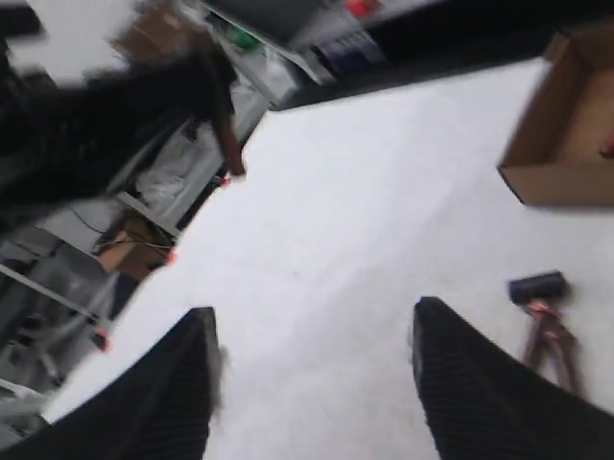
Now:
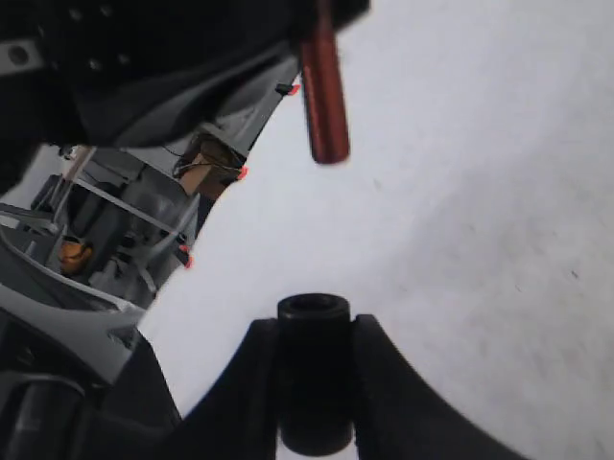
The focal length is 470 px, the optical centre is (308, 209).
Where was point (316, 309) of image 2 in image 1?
moved
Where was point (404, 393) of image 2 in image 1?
on the gripper
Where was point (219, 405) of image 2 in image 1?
on the gripper
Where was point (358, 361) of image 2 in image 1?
on the gripper
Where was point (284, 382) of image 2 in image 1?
on the gripper
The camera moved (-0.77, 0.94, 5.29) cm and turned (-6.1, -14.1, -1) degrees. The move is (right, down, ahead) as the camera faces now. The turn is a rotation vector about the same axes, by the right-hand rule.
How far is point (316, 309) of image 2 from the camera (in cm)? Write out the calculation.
Match in image 1: it moved, so can't triangulate
Depth by eye: about 11.0 cm
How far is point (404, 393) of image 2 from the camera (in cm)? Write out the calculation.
Match in image 1: it moves with the camera, so can't triangulate
Depth by eye: about 8.2 cm
